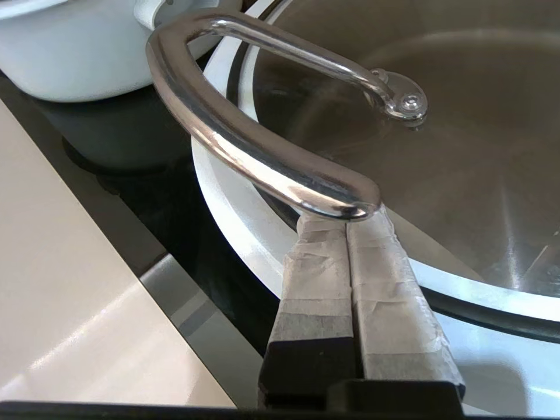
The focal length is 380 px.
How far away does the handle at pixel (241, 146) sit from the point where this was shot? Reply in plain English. Along the camera's viewing axis, the handle at pixel (241, 146) is 8.9 centimetres out.
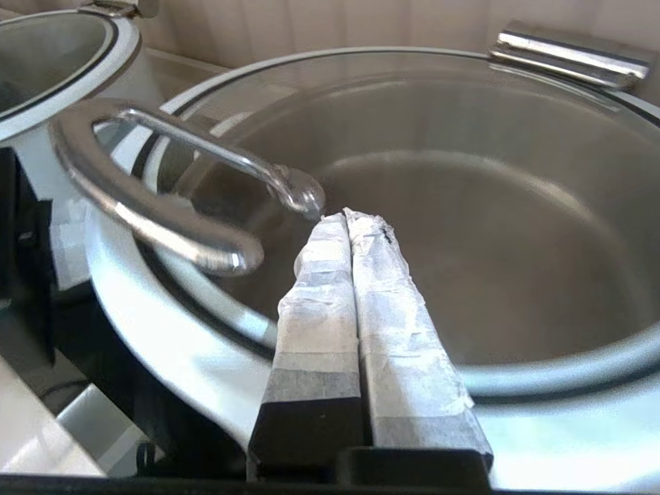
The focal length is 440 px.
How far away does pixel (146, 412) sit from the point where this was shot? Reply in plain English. Along the camera's viewing axis, pixel (146, 412) is 30.6 centimetres out.
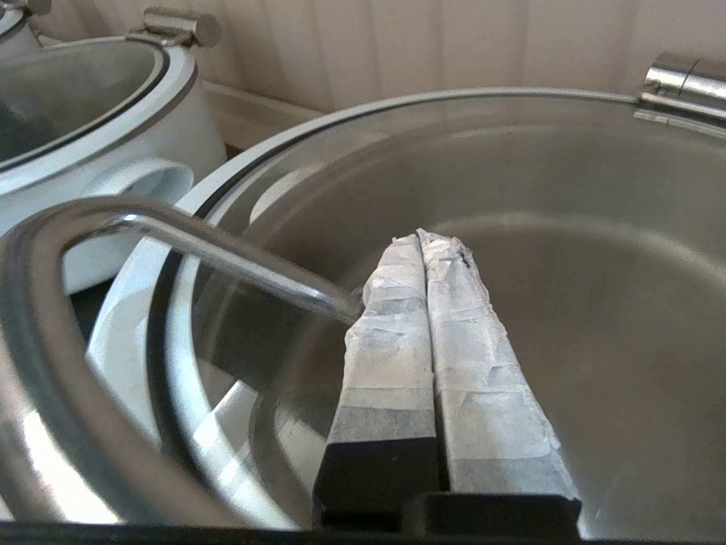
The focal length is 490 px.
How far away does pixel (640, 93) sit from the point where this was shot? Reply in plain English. Along the camera's viewing axis, pixel (640, 93) is 31.6 centimetres out.
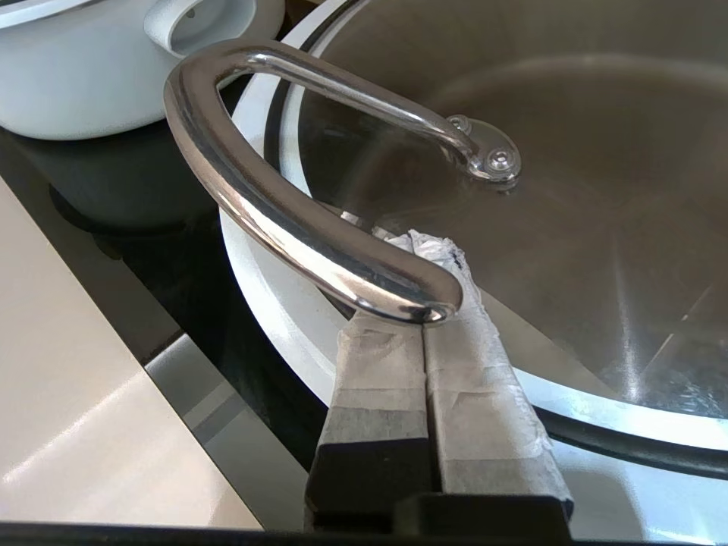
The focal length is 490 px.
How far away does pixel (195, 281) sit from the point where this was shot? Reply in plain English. Along the camera's viewing axis, pixel (195, 281) is 31.8 centimetres out.
